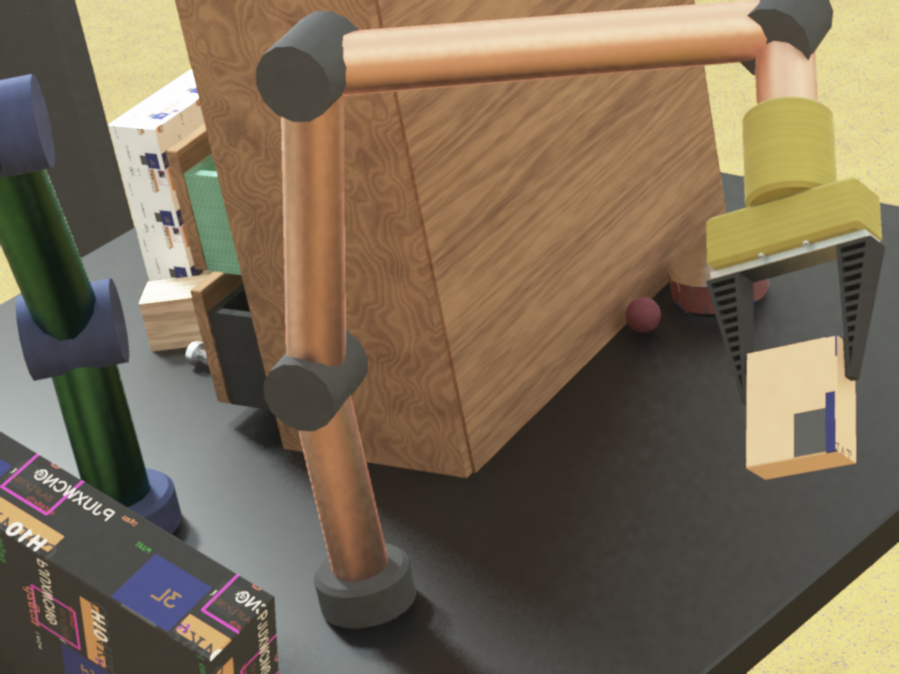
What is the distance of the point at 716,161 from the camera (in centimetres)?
244.4

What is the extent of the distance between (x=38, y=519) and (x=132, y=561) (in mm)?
62

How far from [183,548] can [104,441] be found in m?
0.644

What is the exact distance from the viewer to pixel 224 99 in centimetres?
208.9

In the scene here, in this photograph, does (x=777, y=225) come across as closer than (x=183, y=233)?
Yes

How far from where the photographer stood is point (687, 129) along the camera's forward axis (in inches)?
94.15

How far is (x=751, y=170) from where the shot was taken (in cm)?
181.7

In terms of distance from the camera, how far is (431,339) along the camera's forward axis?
6.875 ft

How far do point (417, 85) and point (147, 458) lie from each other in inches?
23.50

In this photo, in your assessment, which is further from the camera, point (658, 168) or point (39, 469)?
point (658, 168)

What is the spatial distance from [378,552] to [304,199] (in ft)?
0.979

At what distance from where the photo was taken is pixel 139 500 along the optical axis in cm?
214.0

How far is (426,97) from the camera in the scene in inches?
80.19

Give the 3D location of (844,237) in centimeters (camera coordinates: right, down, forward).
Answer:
(26.1, -6.6, 177.4)

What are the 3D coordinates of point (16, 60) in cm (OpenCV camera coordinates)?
(-63.2, -40.3, 391.2)

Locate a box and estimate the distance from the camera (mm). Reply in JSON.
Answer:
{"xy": [799, 409], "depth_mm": 1745}

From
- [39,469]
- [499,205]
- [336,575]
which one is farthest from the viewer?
[499,205]

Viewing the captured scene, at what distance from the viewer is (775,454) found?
1.744 m
